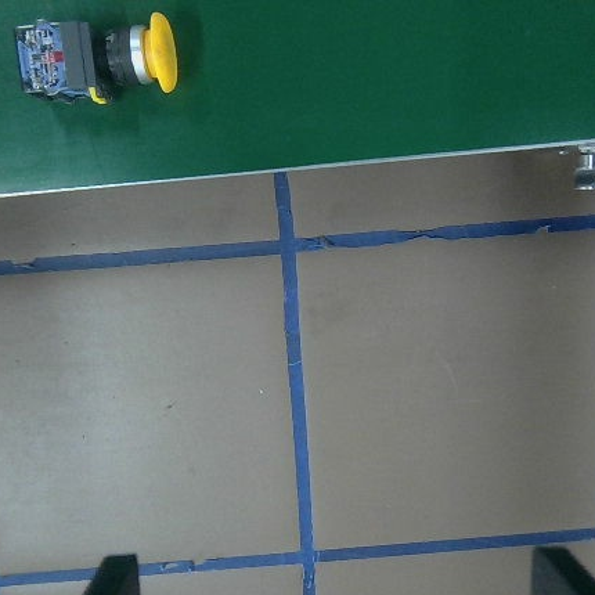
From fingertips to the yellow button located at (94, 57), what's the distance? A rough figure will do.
0.29 m
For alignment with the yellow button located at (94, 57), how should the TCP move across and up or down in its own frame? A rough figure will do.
left 0.11 m, up 0.18 m
